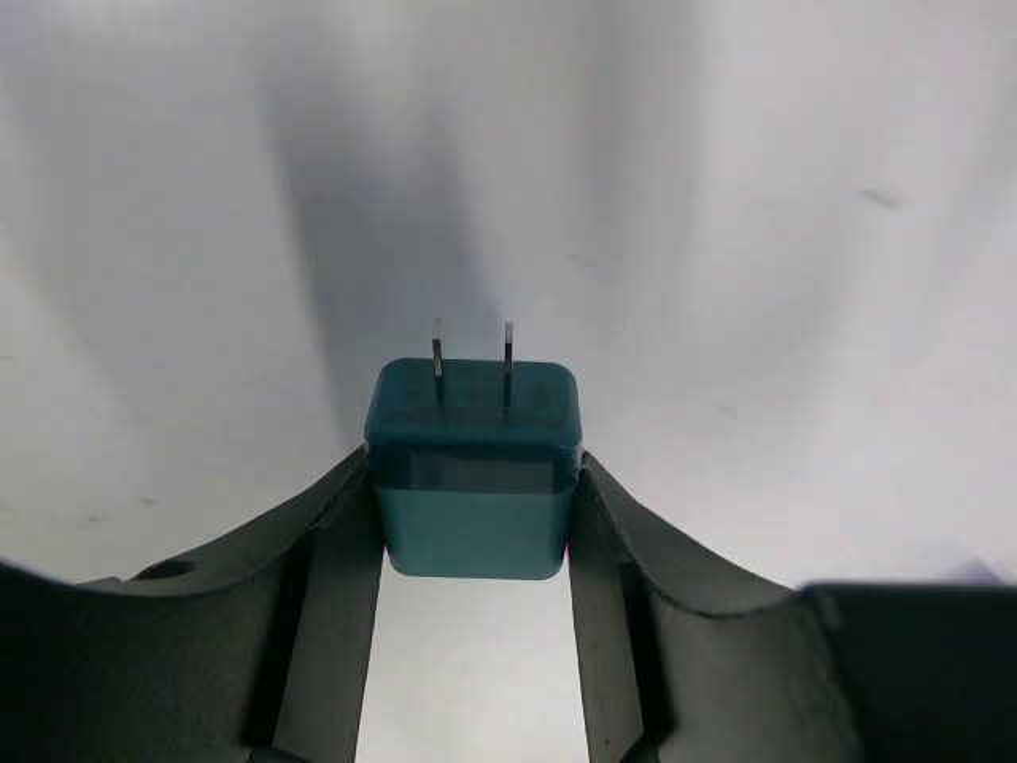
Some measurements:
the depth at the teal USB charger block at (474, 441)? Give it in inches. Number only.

4.6

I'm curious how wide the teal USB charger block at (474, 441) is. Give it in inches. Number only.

1.6

